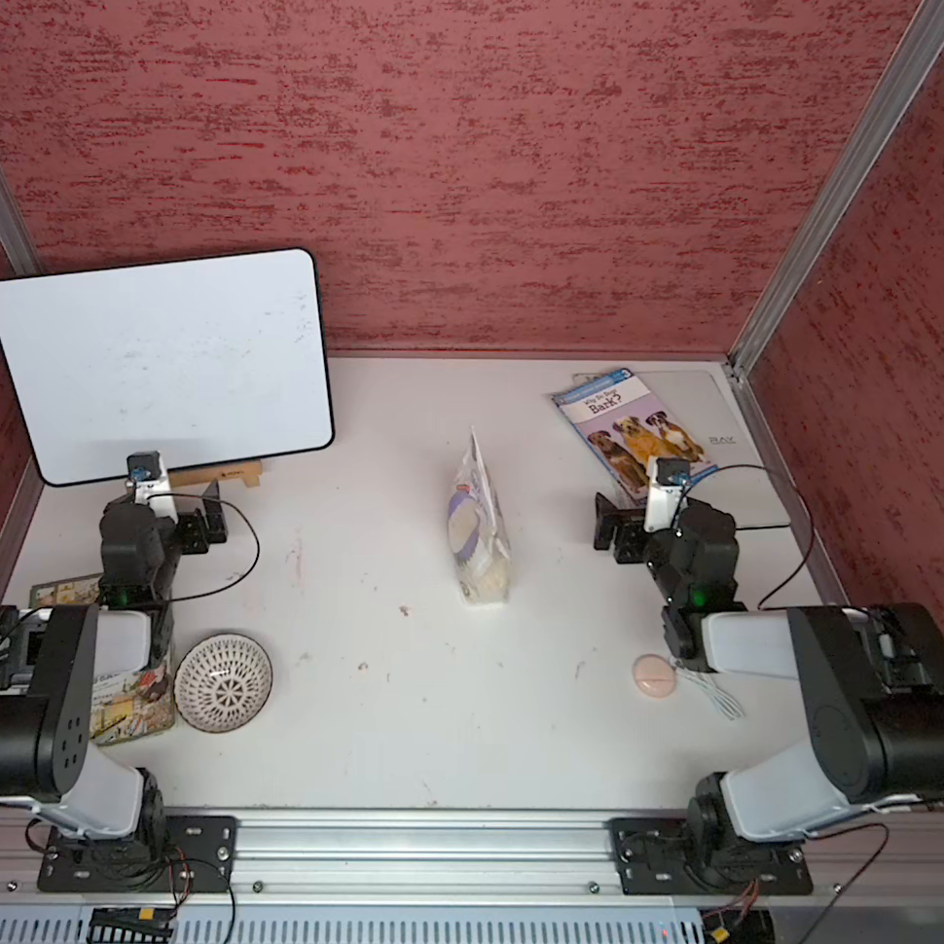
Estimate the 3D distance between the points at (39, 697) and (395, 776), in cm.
47.7
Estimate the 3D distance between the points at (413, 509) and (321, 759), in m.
0.36
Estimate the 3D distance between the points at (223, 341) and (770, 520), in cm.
82.7
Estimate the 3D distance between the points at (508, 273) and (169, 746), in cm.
83.4
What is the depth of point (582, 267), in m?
1.13
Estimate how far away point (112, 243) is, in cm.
110.2
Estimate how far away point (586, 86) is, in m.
0.90
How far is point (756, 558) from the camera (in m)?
1.00
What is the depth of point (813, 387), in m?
1.09
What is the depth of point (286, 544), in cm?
99.9
